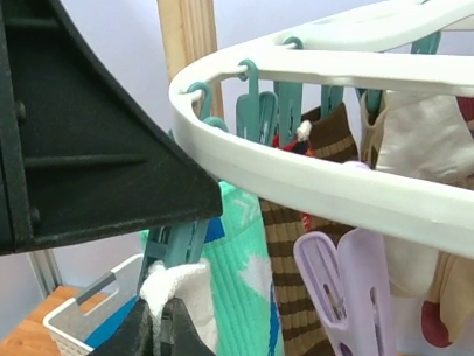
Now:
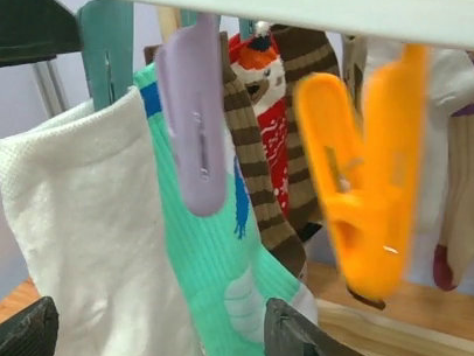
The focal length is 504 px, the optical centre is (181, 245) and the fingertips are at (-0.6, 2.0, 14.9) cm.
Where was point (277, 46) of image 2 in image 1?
[311, 143]
